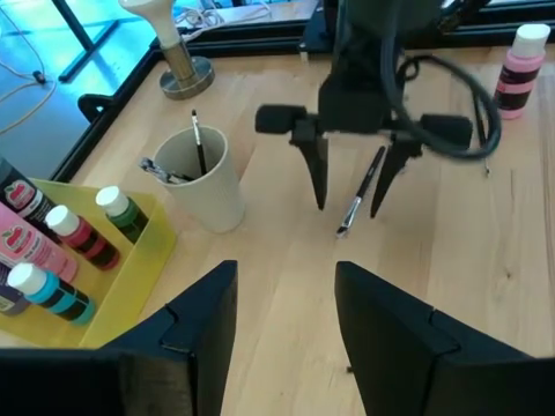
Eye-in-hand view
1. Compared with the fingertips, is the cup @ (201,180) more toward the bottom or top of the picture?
The cup @ (201,180) is closer to the top edge than the fingertips.
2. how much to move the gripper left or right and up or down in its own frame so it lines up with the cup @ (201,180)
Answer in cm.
Aligning the claw with the cup @ (201,180) in the gripper's own frame takes 6 centimeters left and 4 centimeters down.
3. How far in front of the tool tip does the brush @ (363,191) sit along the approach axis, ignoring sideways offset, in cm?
Estimated 31 centimeters.
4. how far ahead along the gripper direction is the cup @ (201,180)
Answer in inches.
About 10 inches, forward only.
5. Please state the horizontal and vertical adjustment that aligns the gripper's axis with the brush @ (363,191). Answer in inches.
Move the gripper 5 inches right and 3 inches down.
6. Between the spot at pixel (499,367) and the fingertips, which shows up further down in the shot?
In the shot, the spot at pixel (499,367) appears further down.
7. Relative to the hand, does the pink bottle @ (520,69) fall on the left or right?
Easy: right.
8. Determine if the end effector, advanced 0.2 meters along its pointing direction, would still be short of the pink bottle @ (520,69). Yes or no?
Yes
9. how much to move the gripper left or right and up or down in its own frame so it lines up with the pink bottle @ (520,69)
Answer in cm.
Shift 27 centimeters right and 6 centimeters up.
